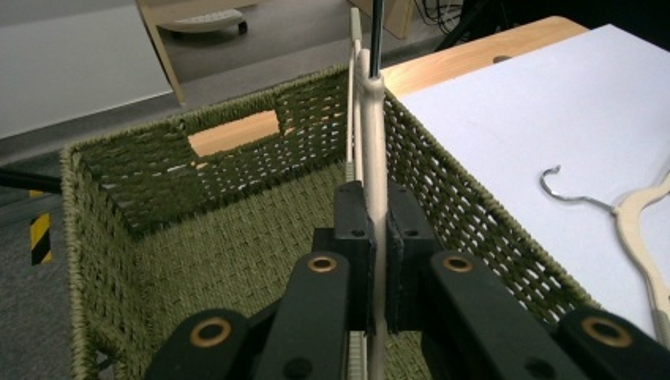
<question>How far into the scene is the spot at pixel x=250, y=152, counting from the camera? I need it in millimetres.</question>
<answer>337</answer>
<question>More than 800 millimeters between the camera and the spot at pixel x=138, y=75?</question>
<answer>Yes</answer>
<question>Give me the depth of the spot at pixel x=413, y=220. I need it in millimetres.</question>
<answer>87</answer>
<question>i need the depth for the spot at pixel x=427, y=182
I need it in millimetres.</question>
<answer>288</answer>
